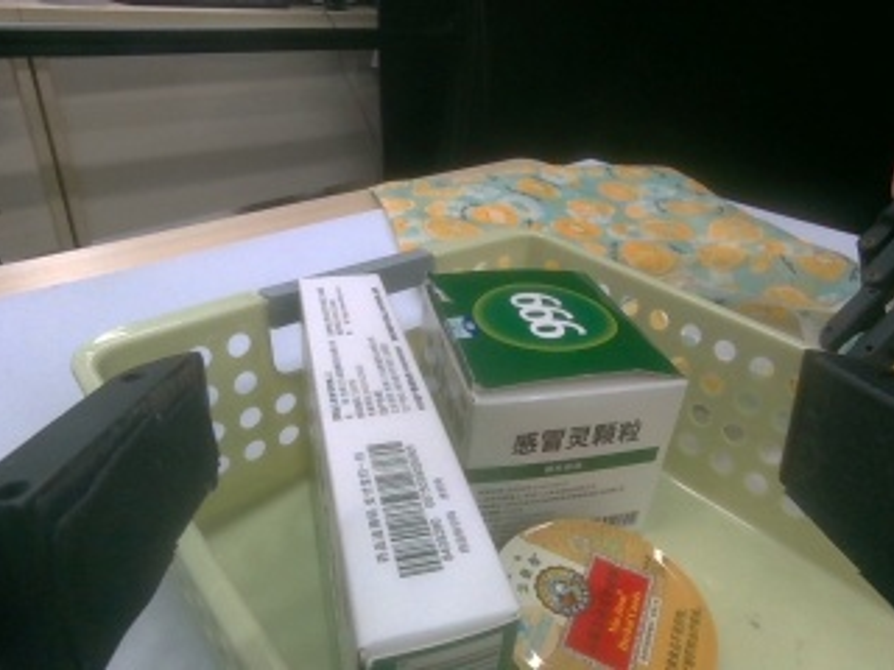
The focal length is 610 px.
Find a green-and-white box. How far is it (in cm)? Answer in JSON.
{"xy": [560, 392], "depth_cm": 19.4}
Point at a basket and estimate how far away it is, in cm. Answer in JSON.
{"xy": [803, 618], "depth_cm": 21.6}
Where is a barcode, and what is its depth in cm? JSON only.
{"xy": [412, 537], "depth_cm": 11.7}
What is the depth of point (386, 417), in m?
0.148
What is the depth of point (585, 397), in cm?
19.6
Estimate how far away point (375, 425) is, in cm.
14.6
